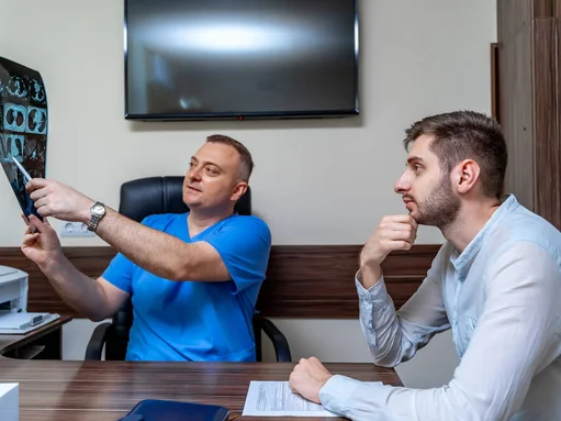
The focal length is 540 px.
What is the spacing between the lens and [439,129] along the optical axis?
127 cm

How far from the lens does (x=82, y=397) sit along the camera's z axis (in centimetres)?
114

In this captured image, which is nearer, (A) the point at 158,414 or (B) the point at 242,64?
(A) the point at 158,414

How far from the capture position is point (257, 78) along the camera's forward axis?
8.07 ft

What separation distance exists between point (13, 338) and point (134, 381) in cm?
70

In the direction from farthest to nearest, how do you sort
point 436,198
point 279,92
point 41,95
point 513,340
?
point 279,92, point 41,95, point 436,198, point 513,340

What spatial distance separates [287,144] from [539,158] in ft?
3.47

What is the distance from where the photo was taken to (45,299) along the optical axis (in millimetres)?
2572

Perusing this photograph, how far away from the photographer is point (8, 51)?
8.47ft

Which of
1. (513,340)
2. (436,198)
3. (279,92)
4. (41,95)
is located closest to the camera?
(513,340)

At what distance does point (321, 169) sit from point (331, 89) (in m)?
0.36

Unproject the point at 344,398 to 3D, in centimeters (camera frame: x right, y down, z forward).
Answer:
(13, 37, 107)

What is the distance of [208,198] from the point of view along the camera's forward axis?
1838 millimetres

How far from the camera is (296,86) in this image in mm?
2442

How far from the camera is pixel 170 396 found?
1145mm

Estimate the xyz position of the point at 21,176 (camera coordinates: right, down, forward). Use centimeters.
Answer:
(-71, -9, 146)

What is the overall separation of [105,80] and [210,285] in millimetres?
1340

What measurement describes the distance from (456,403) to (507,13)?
6.18ft

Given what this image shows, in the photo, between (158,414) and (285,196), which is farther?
(285,196)

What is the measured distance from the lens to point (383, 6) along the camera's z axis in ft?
8.12

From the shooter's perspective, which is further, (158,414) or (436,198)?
(436,198)

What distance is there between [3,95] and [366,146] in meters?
1.55

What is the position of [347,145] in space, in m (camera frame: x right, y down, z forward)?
(0.31, -0.30, 2.48)
